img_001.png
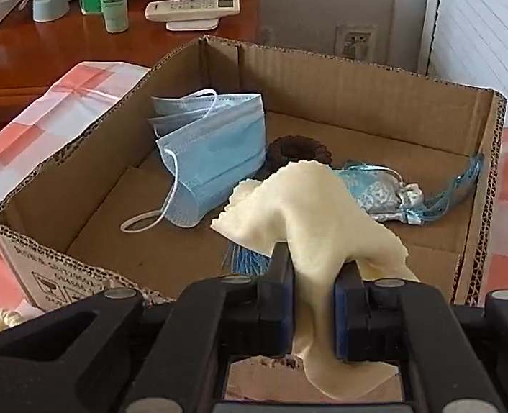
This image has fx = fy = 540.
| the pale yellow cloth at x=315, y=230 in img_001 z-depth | 13.8 centimeters |
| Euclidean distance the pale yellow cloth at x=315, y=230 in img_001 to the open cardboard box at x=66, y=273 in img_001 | 16.6 centimeters |
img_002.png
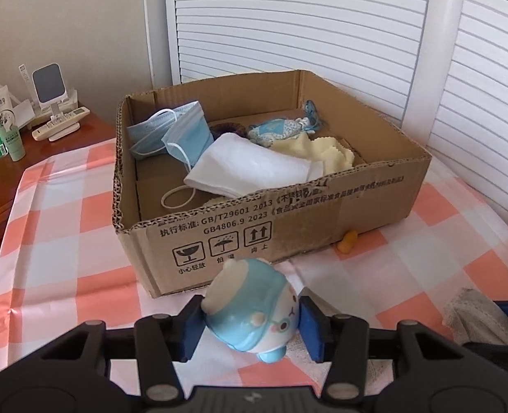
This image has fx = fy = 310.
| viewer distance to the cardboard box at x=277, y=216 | 20.3 centimeters |
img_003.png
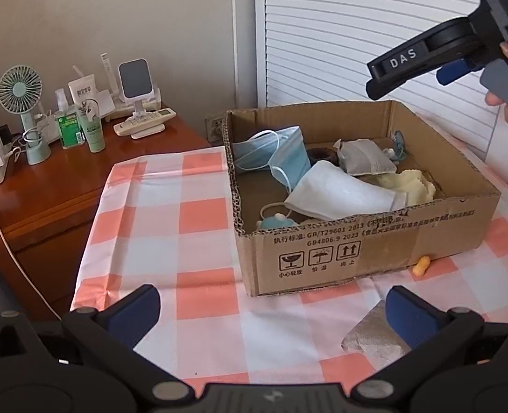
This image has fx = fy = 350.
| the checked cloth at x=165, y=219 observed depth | 38.9 centimeters |
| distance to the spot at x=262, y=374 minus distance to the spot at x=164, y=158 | -25.1 centimeters |
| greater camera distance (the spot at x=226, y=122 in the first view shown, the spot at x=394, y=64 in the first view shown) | the spot at x=394, y=64 in the first view shown |
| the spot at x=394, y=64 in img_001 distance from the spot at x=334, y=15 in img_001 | 16.7 centimeters |
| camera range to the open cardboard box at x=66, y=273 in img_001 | 25.8 centimeters |
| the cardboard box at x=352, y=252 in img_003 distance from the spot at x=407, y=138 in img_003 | 24.9 centimeters |
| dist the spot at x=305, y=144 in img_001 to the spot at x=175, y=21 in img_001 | 41.4 centimeters |
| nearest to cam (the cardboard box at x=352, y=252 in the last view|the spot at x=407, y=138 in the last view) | the cardboard box at x=352, y=252 in the last view |
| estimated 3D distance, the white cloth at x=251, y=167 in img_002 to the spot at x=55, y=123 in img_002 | 50.1 centimeters |
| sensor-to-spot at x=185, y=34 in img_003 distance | 88.2 centimeters |
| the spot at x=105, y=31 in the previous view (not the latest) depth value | 70.9 centimeters |
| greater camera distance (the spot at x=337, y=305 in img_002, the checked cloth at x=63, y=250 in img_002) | the checked cloth at x=63, y=250 in img_002 |
